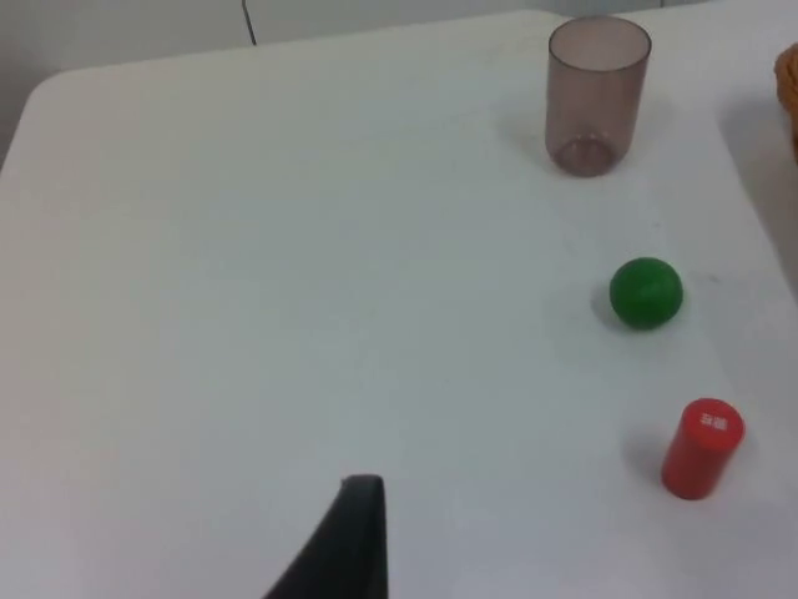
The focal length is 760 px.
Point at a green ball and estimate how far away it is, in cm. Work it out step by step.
Location: (646, 293)
Opposite edges: (613, 309), (679, 276)
Size in pixels = √((679 − 613)² + (309 − 276)²) = 74 px
Actual size ≈ 4.4 cm
Distance = focal length × actual size / size in pixels = 760 × 4.4 / 74 = 45.2 cm
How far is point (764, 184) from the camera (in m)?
0.569
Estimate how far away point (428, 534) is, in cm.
41.6
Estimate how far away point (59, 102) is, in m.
0.708
